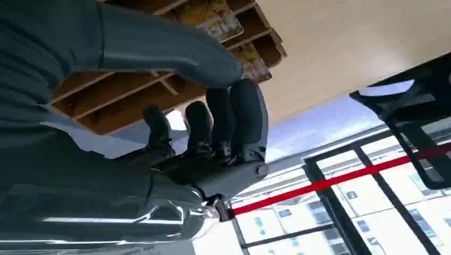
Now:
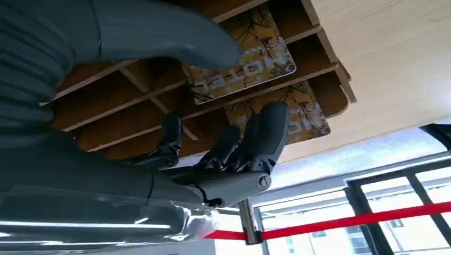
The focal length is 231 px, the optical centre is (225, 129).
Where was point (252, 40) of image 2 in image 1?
[211, 13]
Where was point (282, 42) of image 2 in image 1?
[232, 13]
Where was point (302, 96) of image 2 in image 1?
[250, 54]
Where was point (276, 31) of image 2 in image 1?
[226, 5]
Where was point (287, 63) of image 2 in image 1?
[237, 27]
